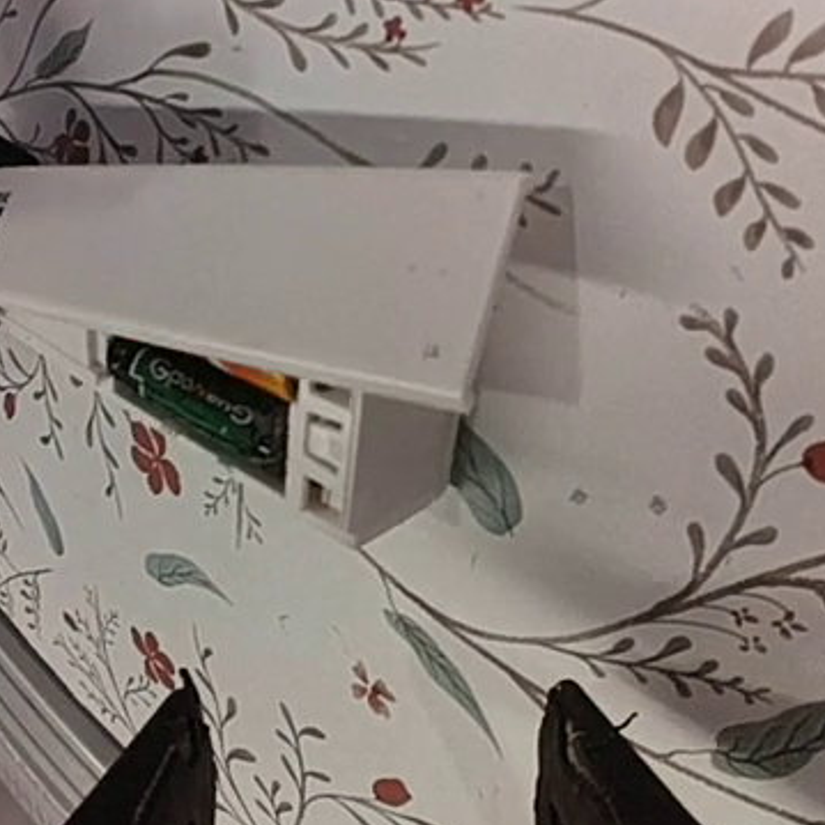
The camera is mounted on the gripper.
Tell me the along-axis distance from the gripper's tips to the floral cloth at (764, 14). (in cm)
1.9 cm
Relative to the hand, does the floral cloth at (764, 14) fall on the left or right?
Right
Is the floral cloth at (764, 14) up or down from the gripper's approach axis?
Up
